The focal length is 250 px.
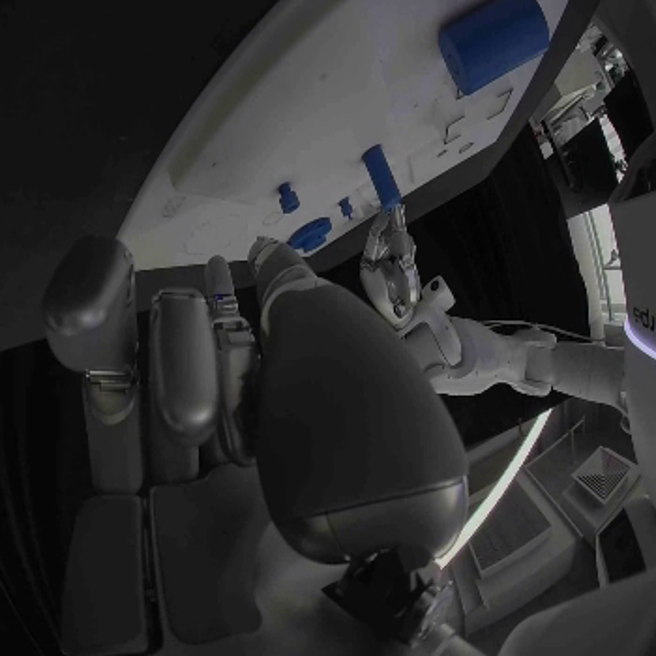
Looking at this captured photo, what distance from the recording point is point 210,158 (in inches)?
3.85

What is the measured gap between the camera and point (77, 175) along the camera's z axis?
7.1 cm

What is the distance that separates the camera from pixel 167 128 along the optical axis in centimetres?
8.8

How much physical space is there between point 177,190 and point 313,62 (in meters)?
0.082

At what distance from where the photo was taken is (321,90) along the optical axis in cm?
9.6

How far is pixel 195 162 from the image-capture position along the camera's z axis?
0.094 m

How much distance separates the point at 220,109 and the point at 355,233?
469 mm

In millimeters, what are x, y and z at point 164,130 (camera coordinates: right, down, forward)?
(-76, -77, 88)

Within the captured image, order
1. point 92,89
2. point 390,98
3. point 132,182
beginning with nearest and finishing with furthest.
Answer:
point 92,89 < point 132,182 < point 390,98

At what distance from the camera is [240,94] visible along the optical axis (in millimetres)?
80

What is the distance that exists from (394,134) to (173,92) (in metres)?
0.152

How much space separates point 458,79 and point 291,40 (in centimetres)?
10.5

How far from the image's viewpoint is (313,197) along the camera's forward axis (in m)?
0.208

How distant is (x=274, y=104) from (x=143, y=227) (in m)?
0.113

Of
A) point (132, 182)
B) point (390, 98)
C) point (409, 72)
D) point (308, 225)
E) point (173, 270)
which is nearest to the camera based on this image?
point (132, 182)

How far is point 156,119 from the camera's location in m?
0.080

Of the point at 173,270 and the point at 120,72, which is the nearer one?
the point at 120,72

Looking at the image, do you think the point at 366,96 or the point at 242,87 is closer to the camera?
the point at 242,87

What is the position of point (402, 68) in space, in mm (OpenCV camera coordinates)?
(52, -124, 120)

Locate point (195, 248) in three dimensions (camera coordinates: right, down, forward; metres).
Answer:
(-0.121, -0.059, 0.205)

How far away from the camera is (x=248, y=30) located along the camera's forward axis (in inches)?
2.72

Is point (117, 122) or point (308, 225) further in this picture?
point (308, 225)

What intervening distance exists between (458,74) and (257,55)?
11.3 cm
